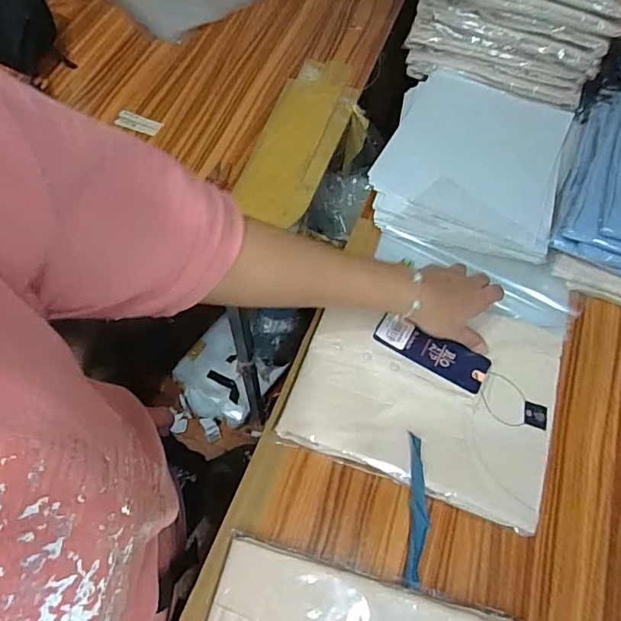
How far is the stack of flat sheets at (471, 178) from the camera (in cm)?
66.3
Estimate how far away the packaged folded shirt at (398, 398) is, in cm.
51.0
